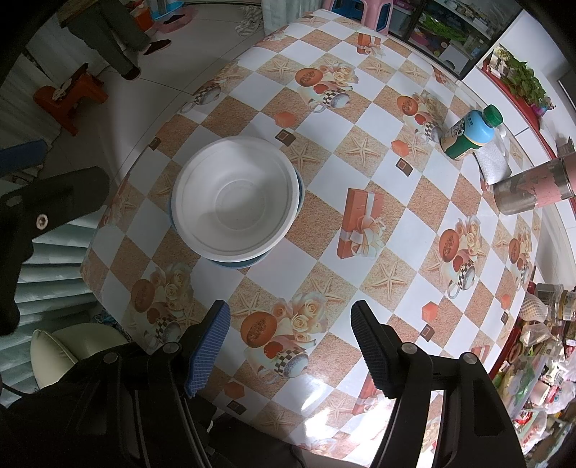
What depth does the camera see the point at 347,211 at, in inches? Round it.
11 inches
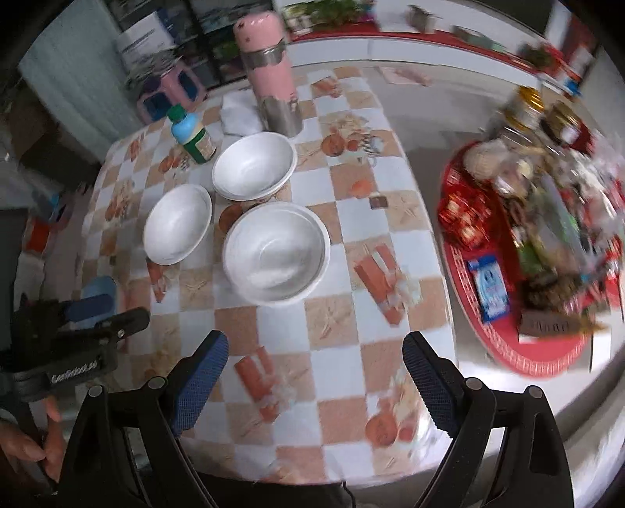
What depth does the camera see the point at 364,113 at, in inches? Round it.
15 inches
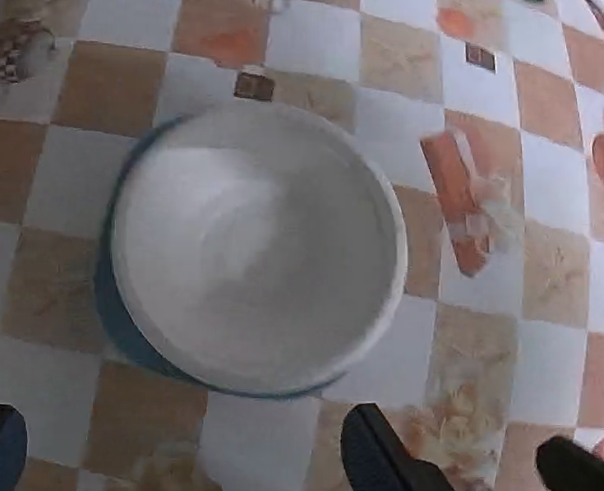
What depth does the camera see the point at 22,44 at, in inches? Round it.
11 inches
